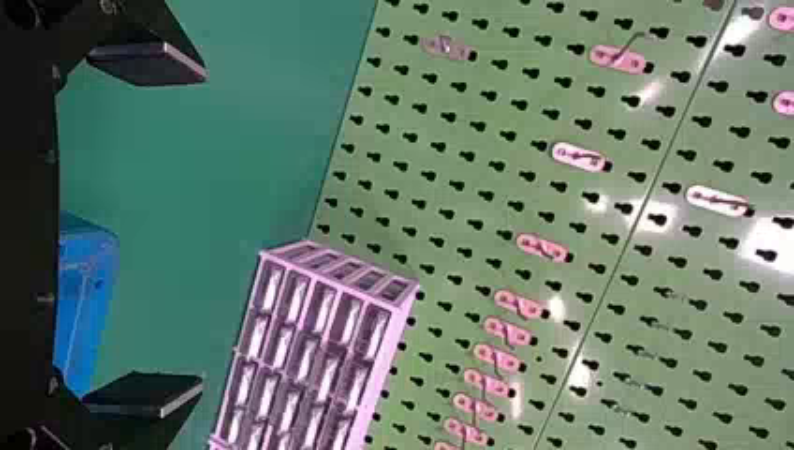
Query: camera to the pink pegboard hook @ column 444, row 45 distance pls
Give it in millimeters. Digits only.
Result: 643
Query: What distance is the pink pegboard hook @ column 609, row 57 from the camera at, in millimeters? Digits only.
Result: 588
